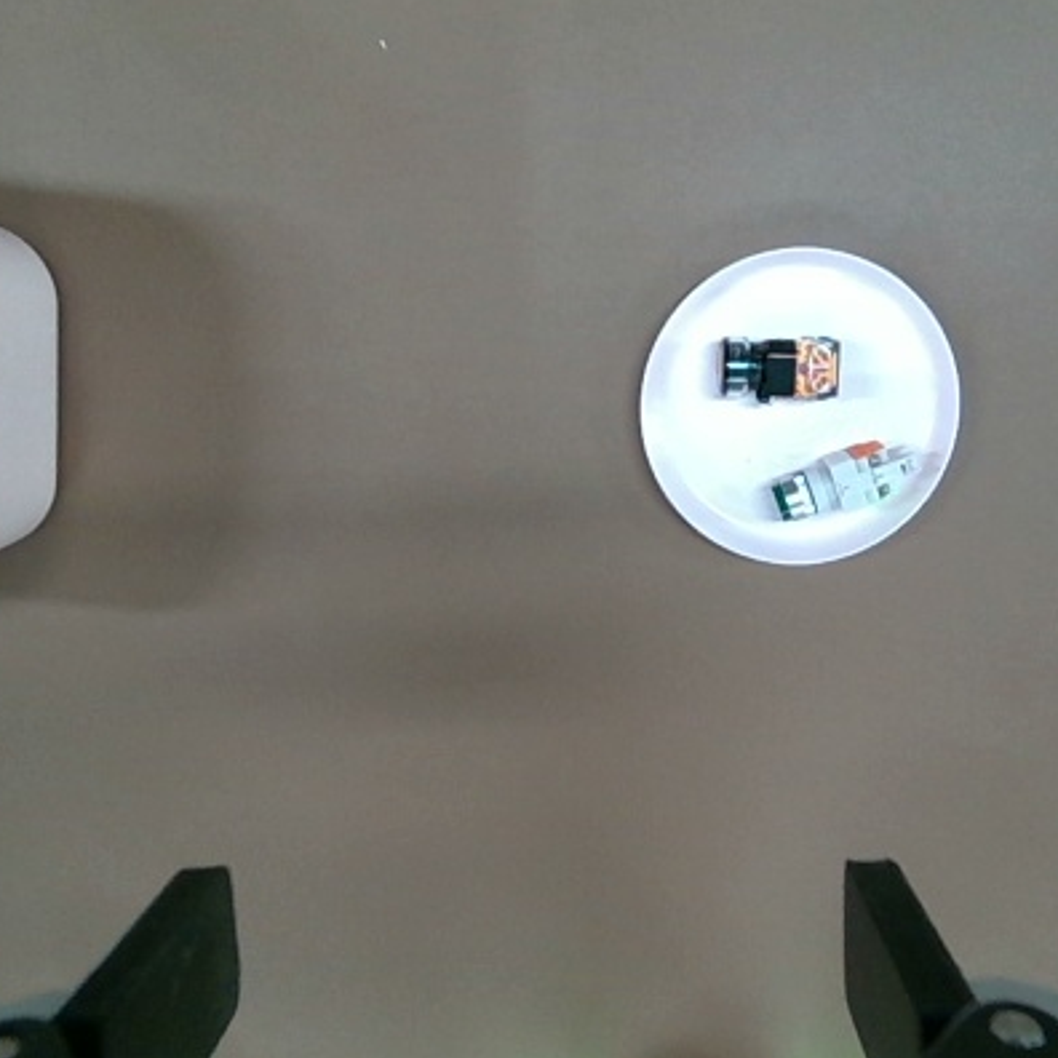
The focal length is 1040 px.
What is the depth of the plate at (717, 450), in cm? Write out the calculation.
Physical size ≈ 18.6 cm
Edge pixels: (639, 407), (957, 407)
Size in the image = 957 − 639 = 318 px
Depth = focal length × physical size / size in the image = 1040 × 18.6 / 318 = 60.8 cm
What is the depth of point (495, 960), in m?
0.695
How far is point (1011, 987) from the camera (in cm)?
67.7
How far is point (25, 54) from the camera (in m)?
0.607
